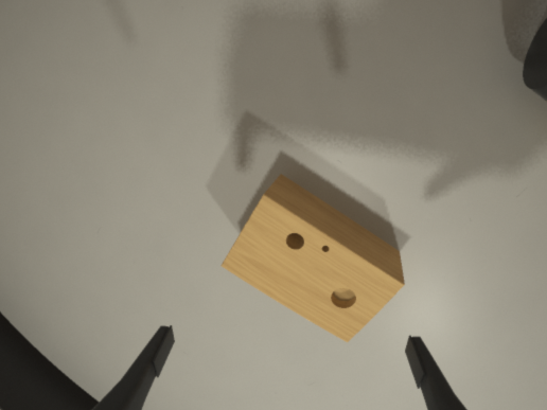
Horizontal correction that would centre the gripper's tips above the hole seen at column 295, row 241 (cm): 1.7
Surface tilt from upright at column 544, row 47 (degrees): 0
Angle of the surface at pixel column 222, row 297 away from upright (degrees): 90
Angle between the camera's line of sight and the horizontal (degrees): 65
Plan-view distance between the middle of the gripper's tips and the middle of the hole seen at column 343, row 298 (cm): 3.3
